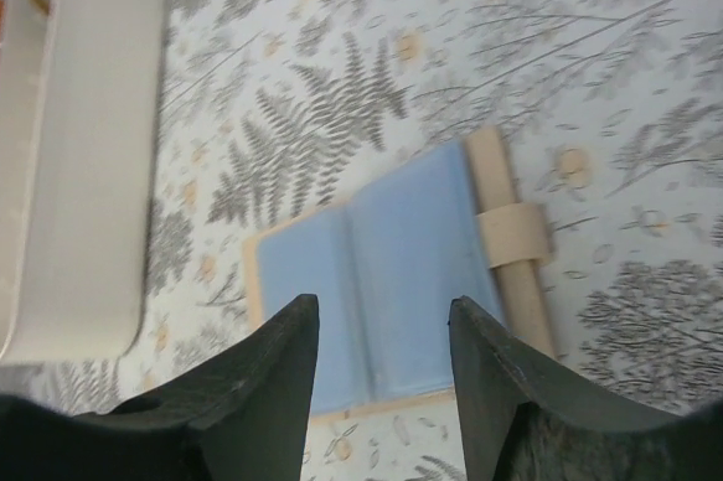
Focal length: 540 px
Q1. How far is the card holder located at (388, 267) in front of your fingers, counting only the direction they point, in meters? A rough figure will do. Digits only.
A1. 0.06

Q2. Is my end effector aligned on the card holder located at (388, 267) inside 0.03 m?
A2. No.

